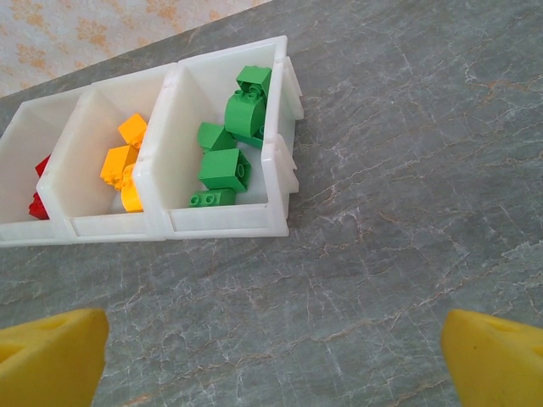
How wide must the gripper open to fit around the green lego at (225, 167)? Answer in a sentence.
The real-world width of the green lego at (225, 167) is close to 4.8 cm.
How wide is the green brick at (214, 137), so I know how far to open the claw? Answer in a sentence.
The real width of the green brick at (214, 137) is roughly 3.4 cm.
